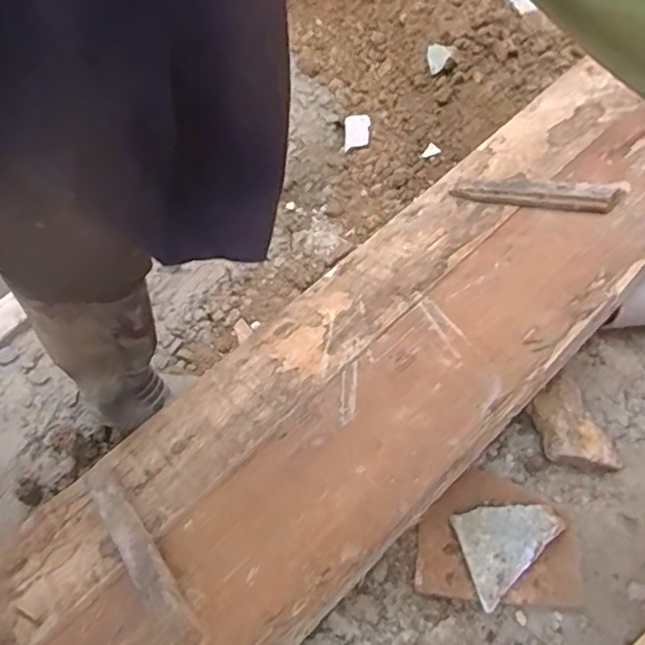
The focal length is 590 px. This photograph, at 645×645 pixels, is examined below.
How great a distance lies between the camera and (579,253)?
2.140 ft

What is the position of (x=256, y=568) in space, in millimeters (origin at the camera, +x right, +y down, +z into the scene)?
(-60, 224, 536)

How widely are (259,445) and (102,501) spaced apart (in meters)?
0.18

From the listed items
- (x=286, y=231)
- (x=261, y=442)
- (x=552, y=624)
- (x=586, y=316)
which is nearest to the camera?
(x=552, y=624)

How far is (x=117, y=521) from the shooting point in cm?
62.3

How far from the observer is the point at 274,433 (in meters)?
0.66

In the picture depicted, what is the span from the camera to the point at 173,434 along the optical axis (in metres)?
0.72

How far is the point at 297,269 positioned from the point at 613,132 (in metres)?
0.55

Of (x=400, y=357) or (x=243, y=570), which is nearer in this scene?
(x=243, y=570)

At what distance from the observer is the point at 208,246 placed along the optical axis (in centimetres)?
24.2

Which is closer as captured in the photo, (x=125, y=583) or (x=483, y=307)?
(x=125, y=583)

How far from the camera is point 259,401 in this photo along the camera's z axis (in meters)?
0.70

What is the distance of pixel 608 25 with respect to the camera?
0.21 m

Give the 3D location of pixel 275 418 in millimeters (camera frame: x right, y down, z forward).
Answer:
(-53, 109, 672)

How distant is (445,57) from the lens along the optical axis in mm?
1158

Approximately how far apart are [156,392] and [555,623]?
56.5 cm

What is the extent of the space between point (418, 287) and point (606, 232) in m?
0.22

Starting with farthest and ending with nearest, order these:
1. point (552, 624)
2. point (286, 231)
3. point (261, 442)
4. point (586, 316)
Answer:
point (286, 231)
point (261, 442)
point (586, 316)
point (552, 624)

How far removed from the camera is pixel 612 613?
0.53m

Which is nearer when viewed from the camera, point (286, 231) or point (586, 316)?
point (586, 316)

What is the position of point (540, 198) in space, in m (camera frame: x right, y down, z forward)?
(0.274, -0.156, 0.743)

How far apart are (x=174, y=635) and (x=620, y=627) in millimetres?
388

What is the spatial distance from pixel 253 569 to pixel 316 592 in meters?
0.07
